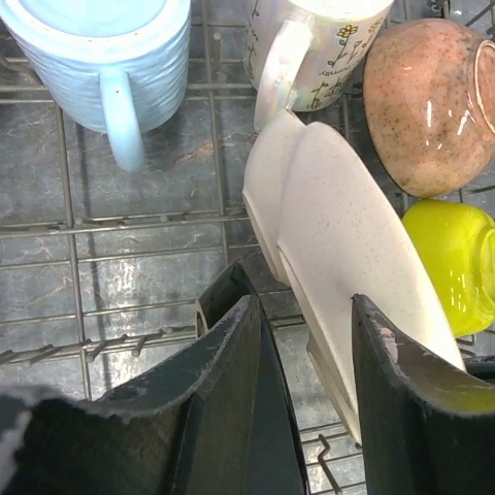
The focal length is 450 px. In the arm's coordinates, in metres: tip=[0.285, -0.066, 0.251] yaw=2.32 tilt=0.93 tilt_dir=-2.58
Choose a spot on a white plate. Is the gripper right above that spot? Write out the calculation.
White plate: at (347, 252)
Spot straight below the gripper: (239, 277)
Error right in the image ≈ 0.021 m
Error up in the image ≈ 0.018 m
Image right, in the arm's axes = (cos(yaw), sin(yaw)) = (cos(2.32), sin(2.32)) = (-0.681, 0.732)
Image up, in the arm's axes = (-sin(yaw), cos(yaw)) = (-0.732, -0.681)
Move = error right × image right + error up × image up = 0.021 × (-0.681, 0.732) + 0.018 × (-0.732, -0.681) = (-0.027, 0.003) m
Target = tip + move = (0.285, -0.066) + (-0.027, 0.003) = (0.258, -0.063) m
Length of the move = √((-0.027)² + 0.003²) = 0.027 m
Lined up (within 0.02 m)? 0.027 ≥ 0.02, so no
